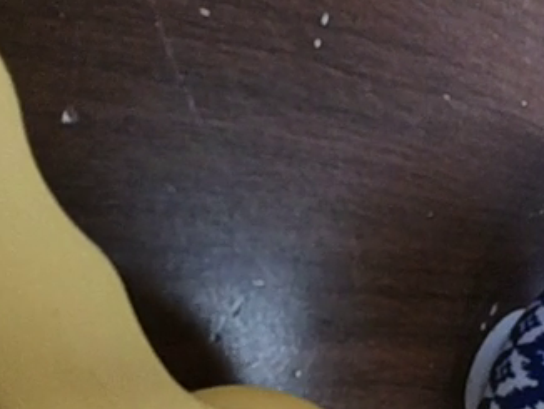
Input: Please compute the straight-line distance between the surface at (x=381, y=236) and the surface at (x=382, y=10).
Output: about 5.6 cm
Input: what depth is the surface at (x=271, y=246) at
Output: about 12.3 cm
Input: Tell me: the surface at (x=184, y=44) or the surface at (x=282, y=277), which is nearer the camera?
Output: the surface at (x=184, y=44)
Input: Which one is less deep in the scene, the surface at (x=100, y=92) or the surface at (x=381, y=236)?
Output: the surface at (x=100, y=92)
